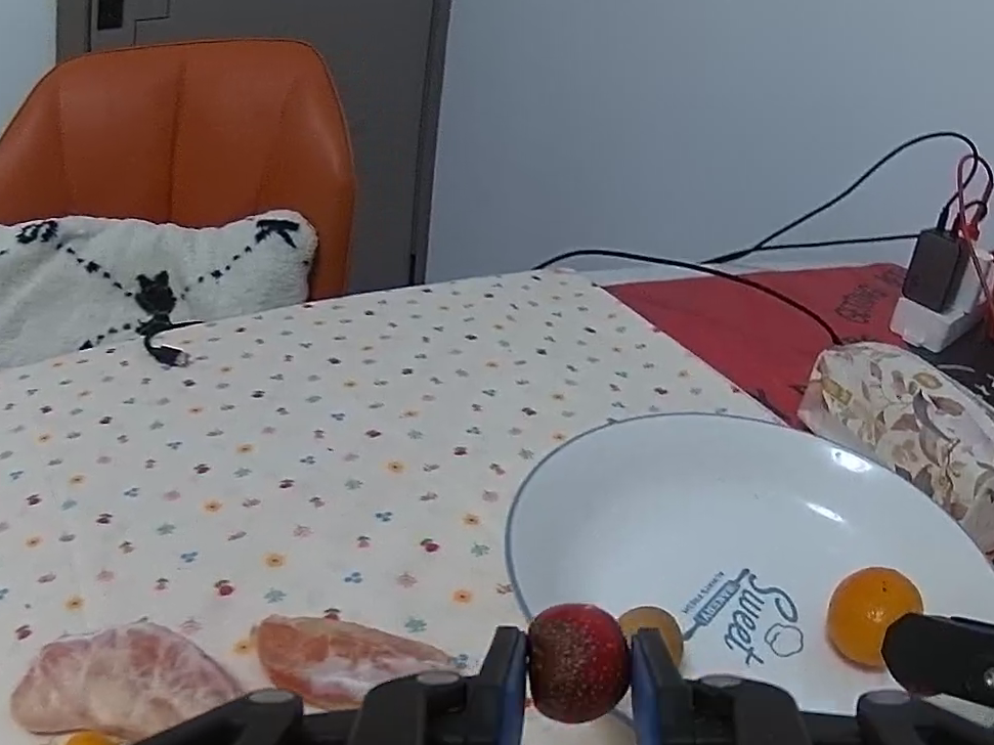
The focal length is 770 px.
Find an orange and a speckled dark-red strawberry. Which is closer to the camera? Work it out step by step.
Orange: at (872, 597), depth ≈ 27.4 cm
Speckled dark-red strawberry: at (576, 643), depth ≈ 14.9 cm
Comparison: 14.9 < 27.4
Answer: speckled dark-red strawberry
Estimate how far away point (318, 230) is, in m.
0.75
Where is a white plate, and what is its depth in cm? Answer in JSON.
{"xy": [730, 523], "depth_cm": 34.3}
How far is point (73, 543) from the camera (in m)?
0.28
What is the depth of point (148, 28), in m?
1.15
